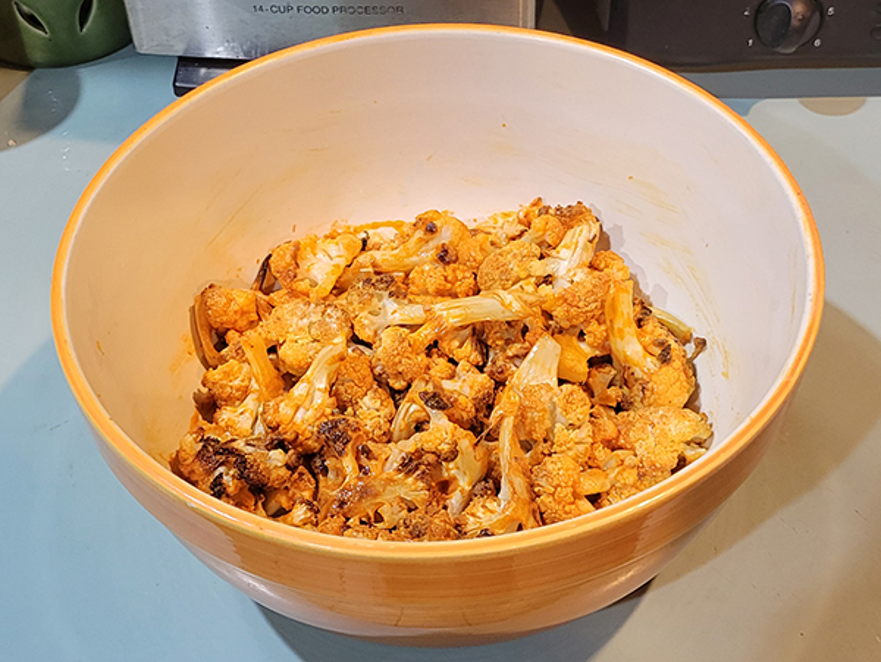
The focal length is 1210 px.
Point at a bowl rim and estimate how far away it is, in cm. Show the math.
Pixel: (450, 546)
Opposite edges: (62, 364), (820, 311)
Span in the image = sqrt((820 - 62)**2 + (364 - 311)**2) = 760 px
Physical span ~ 25.5 cm
Depth = focal length * physical span / span in the image = 1210 * 25.5 / 760 = 40.6 cm
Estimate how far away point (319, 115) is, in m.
0.57
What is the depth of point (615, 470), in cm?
49.6
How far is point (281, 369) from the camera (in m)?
0.55
